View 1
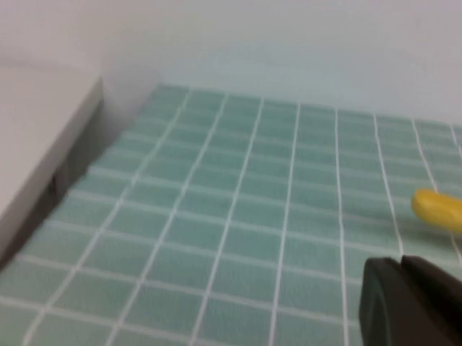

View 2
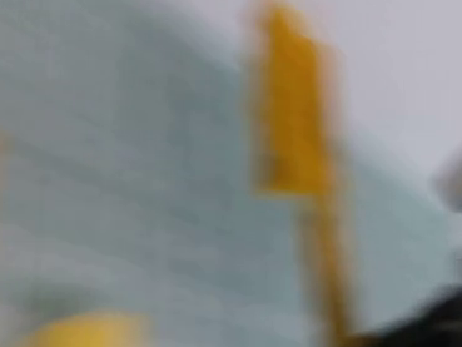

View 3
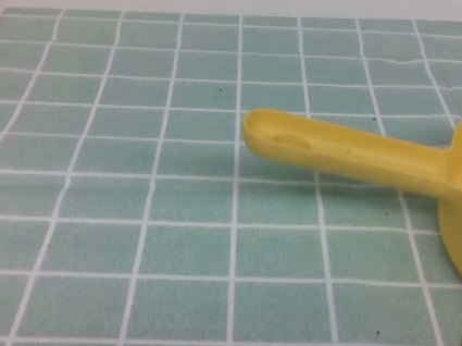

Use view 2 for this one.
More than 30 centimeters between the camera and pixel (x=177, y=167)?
yes
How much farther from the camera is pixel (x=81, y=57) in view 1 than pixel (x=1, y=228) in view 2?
17.7 centimeters
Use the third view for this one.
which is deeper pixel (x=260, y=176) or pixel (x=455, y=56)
pixel (x=455, y=56)
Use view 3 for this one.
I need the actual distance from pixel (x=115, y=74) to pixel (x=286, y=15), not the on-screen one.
about 18.3 centimeters
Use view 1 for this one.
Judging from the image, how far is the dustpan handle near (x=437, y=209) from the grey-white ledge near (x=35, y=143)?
about 41.7 centimeters
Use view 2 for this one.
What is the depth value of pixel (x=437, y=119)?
about 78.8 centimeters
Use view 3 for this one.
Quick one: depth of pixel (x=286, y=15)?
about 62.3 centimeters
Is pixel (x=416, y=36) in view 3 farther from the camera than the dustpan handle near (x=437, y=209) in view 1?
yes
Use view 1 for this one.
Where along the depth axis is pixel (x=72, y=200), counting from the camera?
about 41.7 centimeters
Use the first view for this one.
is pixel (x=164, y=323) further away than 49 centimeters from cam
no
